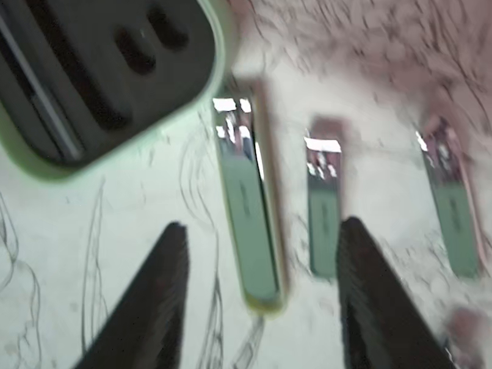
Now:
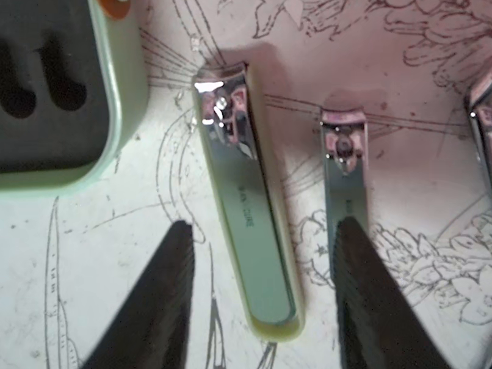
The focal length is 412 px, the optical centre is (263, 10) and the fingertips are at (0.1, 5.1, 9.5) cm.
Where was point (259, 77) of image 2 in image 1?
[262, 102]
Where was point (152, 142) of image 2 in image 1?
[179, 144]
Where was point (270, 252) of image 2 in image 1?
[262, 241]
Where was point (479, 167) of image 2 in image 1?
[432, 190]
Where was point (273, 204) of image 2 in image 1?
[267, 202]
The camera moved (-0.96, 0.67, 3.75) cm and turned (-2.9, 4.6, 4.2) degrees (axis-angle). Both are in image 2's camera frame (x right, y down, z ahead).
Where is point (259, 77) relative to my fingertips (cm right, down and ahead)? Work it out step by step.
Match in image 1: (262, 102)
Lens distortion: small
With the camera's turn undone = (262, 102) rotated by (2.9, -4.6, -4.2) degrees = (235, 82)
Disparity in x = 235 - 259 = -24 px
Pixels from centre = 235 - 263 = -28 px
Depth = (focal length * move right - pixels from centre * move ahead) / disparity = (412 * (-0.96) - (-28) * 3.75) / (-24) = (-395.52 - (-105)) / (-24) = -290.52 / (-24) = 12.1 cm
Right of the camera = (x - centre x) * depth / focal length = (259 - 263) * 12.1 / 412 = -0.1 cm
Down from the camera = (y - centre y) * depth / focal length = (77 - 10) * 12.1 / 412 = 2.0 cm
Offset = (right, down, depth) - fingertips = (-0.1, 2.0, 12.1) - (0.1, 5.1, 9.5) = (-0.2, -3.1, 2.6) cm
If I closed now, would that point be between the fingertips? no
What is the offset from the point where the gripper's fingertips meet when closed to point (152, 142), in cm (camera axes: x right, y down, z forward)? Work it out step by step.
Match in image 1: (179, 144)
Lens distortion: small, but non-square pixels can throw off triangulation
Depth by eye ≈ 13.0 cm
Right of the camera ≈ -3.5 cm
Down from the camera ≈ 3.9 cm
Offset = (right, down, depth) - fingertips = (-3.5, 3.9, 13.0) - (0.1, 5.1, 9.5) = (-3.6, -1.2, 3.5) cm
If I closed now, would that point be between the fingertips? no
